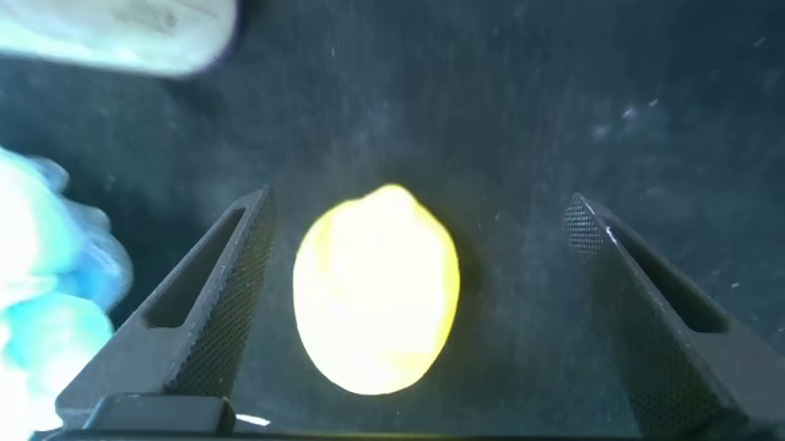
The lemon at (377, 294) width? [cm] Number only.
6.0
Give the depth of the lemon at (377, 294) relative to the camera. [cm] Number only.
13.9
